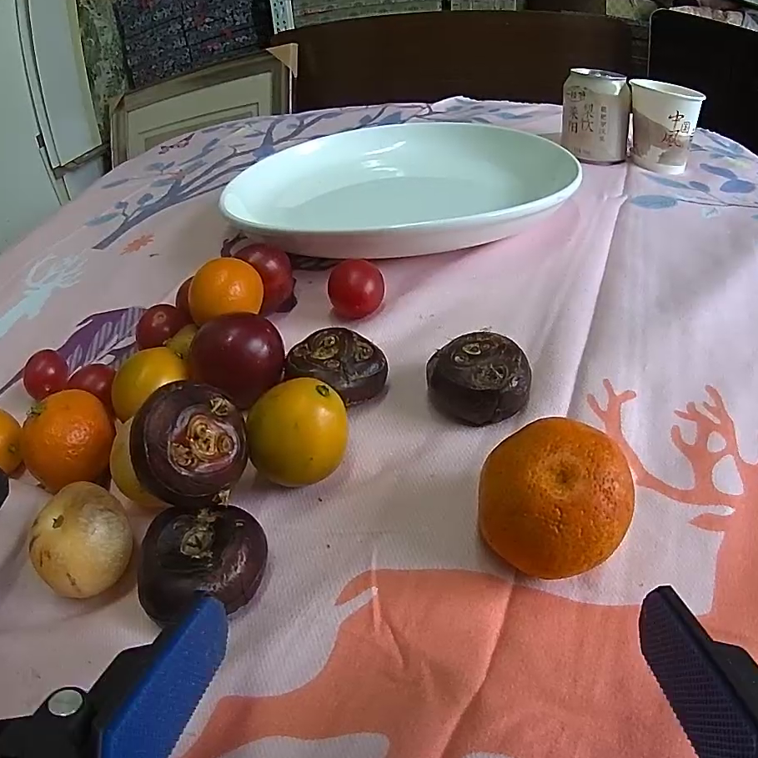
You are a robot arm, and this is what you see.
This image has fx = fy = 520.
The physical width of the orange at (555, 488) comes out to 4.4 centimetres.
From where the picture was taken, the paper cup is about 34.5 centimetres away.
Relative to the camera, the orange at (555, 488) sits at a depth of 13.1 centimetres.
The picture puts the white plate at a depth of 36.3 centimetres.
